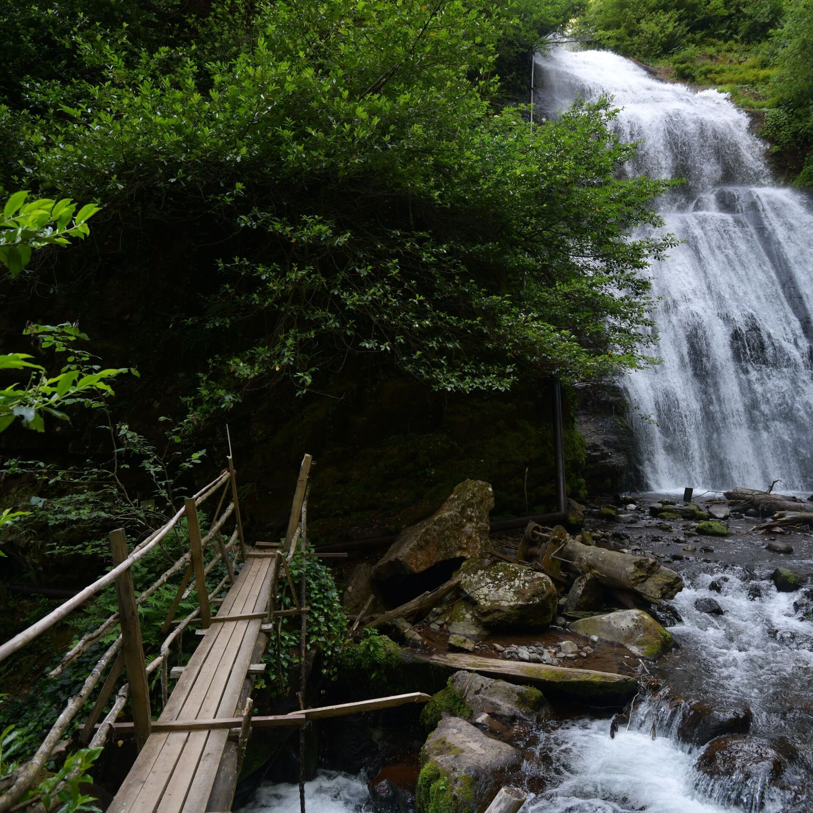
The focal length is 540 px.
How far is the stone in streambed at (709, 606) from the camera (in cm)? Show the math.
Edges: (694, 603), (724, 611)
True span ≈ 38.7 cm
Span in the image = sqrt((724 - 694)^2 + (611 - 603)^2) = 31 px
Distance from the camera = focal length * true span / span in the image = 540 * 38.7 / 31 = 674.1 cm
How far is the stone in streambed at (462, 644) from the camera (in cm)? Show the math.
Edges: (447, 641), (475, 646)
True span ≈ 29.7 cm
Span in the image = sqrt((475 - 447)^2 + (646 - 641)^2) = 28 px
Distance from the camera = focal length * true span / span in the image = 540 * 29.7 / 28 = 572.8 cm
